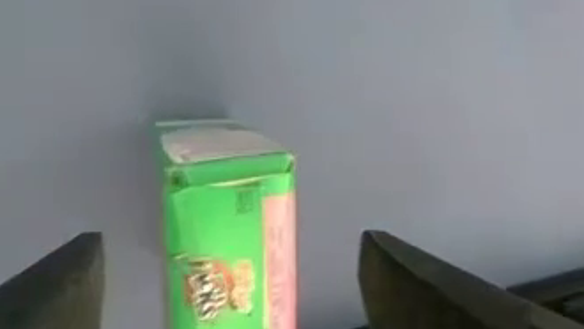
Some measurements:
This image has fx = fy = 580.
<question>I'd like the distance from the camera to point [452, 269]. (Unit: inches)</question>
<answer>3.7 in</answer>
<question>Give the depth of point [261, 168] relative to the camera. (Unit: inches)</question>
<answer>7.1 in</answer>
<question>How far is point [193, 50] from where the picture was taken? (Unit: inches)</question>
<answer>11.2 in</answer>
<question>distance point [193, 50] and point [269, 312]
(Unit: inches)</question>
<answer>5.9 in</answer>
<question>Estimate how far from the lens point [269, 312] is. (Unit: inches)</question>
<answer>7.2 in</answer>
